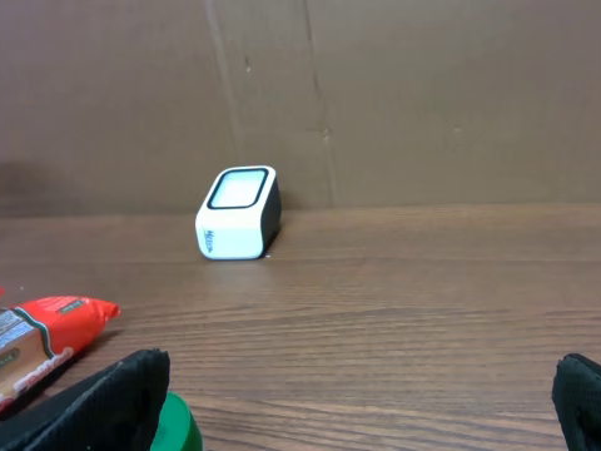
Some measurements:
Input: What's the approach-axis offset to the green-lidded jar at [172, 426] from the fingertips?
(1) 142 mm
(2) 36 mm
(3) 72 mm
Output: 3
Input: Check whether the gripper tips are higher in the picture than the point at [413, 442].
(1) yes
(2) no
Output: 1
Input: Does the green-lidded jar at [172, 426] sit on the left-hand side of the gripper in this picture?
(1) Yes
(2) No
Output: 1
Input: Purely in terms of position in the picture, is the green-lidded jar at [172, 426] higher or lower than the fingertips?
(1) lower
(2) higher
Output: 1
